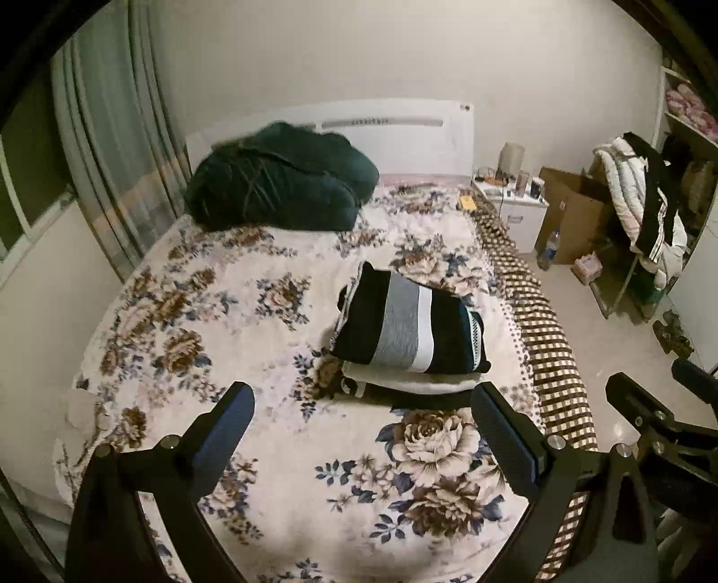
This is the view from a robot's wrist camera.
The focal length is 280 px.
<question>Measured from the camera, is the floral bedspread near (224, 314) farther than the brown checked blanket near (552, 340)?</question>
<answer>yes</answer>
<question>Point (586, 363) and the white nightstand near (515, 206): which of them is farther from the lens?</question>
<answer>the white nightstand near (515, 206)</answer>
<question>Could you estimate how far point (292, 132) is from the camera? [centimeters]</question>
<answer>about 114.9 centimeters</answer>
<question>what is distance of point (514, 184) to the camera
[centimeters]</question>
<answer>about 138.7 centimeters</answer>
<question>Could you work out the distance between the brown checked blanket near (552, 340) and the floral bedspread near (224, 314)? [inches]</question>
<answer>about 38.4 inches</answer>
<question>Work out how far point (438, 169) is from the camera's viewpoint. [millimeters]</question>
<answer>about 1499 millimeters</answer>
